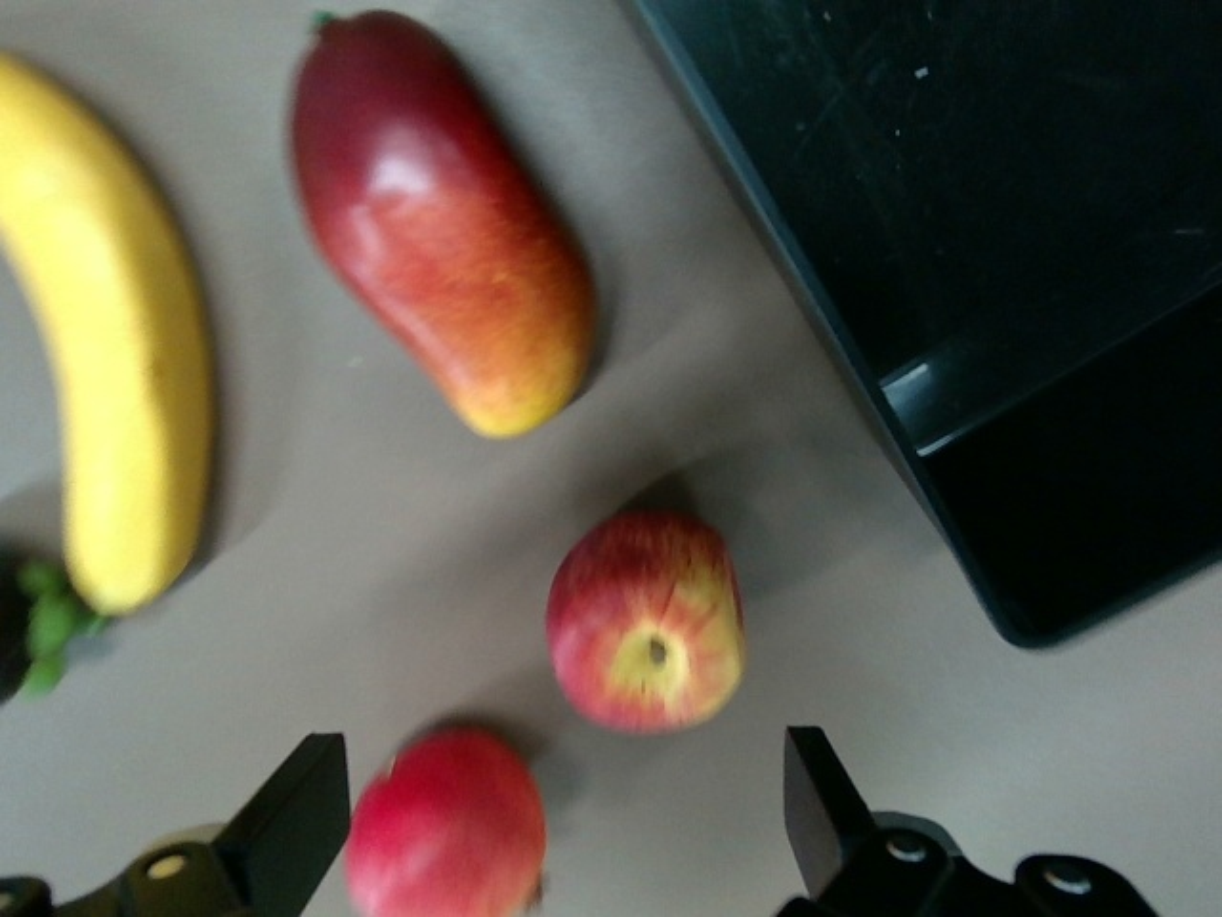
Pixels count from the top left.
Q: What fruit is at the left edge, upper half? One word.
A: Banana
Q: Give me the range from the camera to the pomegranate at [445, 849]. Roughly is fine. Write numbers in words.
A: two hundred sixty-six millimetres
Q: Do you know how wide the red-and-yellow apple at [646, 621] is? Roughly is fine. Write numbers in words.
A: sixty-three millimetres
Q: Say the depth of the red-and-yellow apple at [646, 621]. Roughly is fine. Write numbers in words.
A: two hundred thirty-one millimetres
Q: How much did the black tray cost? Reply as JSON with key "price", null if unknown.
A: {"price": null}
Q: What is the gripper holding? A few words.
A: Nothing, it's open
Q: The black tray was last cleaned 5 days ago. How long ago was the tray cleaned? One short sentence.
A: The tray was last cleaned 5 days ago.
